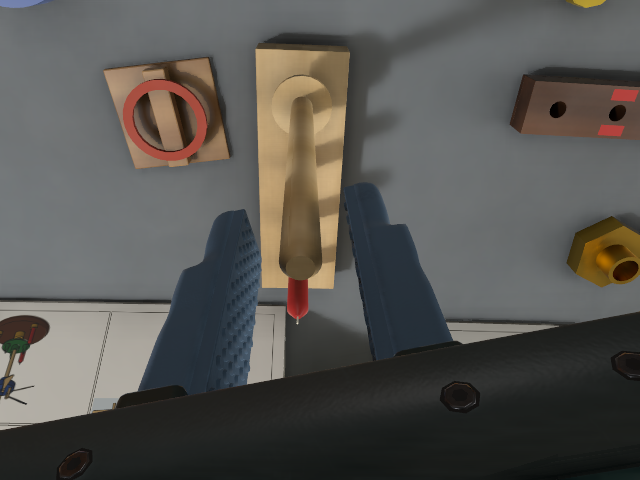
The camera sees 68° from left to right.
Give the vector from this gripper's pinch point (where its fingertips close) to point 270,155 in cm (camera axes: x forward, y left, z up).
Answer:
(16.0, 2.7, 5.1)

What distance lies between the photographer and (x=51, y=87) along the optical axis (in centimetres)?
30.7

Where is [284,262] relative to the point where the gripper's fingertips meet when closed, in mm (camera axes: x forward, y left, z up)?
(-25, 3, -11)

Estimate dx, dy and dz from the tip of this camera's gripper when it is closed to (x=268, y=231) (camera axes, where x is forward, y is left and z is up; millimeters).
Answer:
(190, 31, 1)

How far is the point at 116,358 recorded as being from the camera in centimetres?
37.0

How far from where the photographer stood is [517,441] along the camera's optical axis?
0.169 feet

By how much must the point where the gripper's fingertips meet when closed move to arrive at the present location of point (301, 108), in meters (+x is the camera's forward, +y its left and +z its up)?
(0.089, 0.003, 0.062)

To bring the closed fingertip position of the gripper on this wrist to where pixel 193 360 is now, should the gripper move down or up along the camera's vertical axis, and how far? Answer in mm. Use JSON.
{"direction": "down", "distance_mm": 29}

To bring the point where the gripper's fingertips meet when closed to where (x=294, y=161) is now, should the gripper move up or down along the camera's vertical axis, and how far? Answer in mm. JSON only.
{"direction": "up", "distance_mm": 25}

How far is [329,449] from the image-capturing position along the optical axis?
0.06 m

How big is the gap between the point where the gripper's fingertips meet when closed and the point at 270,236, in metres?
0.19

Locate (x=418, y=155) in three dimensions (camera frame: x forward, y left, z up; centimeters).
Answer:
(33.9, -7.1, 6.1)

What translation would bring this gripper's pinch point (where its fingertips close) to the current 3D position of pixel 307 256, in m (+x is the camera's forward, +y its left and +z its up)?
(-0.026, -0.003, -0.010)

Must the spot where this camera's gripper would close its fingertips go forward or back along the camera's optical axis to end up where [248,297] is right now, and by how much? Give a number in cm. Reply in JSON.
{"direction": "back", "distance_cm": 2.4}

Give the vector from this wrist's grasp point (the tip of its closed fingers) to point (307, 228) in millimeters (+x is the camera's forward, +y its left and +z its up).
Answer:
(-18, -3, -2)

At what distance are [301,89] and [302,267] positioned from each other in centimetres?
16.0

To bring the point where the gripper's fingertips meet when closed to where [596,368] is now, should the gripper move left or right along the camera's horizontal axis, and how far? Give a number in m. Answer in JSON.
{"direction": "right", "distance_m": 0.040}

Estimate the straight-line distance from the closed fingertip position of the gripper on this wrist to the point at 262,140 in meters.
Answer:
0.17
